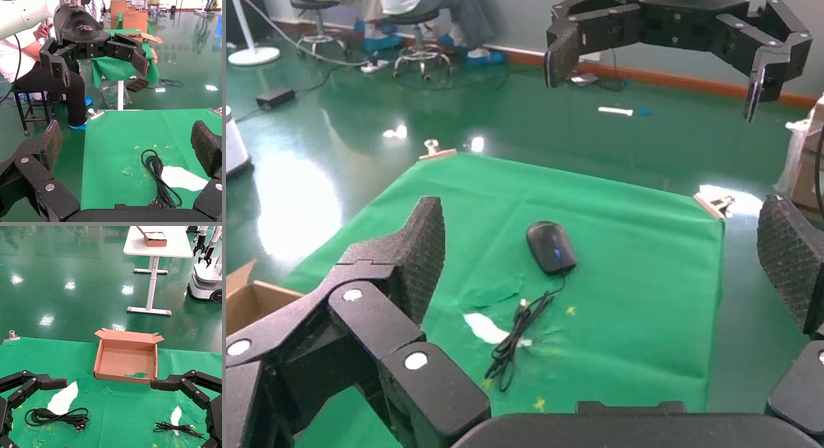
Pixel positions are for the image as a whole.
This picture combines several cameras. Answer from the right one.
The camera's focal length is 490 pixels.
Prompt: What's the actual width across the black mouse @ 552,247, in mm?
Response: 58

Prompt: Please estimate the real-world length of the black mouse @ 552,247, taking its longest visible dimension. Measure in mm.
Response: 88

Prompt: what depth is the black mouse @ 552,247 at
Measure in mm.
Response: 722

